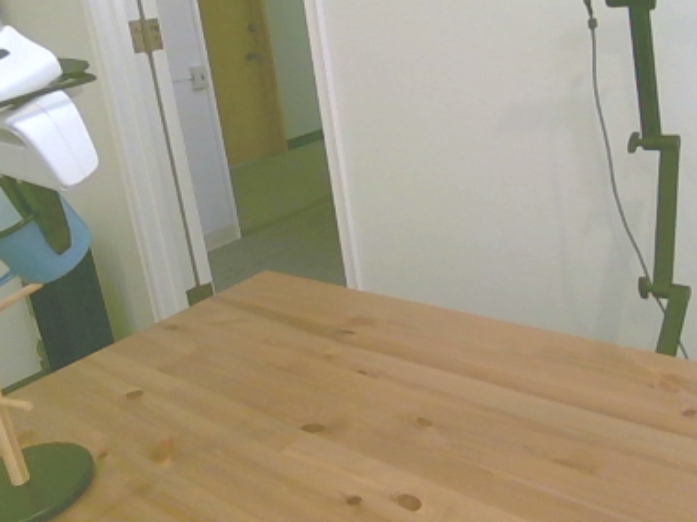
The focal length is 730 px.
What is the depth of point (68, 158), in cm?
56.7
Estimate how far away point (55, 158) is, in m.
0.558
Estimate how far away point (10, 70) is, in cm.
53.7
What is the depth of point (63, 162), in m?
0.564
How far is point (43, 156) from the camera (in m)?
0.554
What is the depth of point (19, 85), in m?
0.535
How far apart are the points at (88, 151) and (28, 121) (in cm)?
5.3
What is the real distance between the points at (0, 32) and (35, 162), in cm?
10.4
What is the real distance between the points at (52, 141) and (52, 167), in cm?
2.0
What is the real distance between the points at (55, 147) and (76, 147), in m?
0.017
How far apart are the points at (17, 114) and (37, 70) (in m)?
0.037
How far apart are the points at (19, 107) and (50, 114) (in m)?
0.022
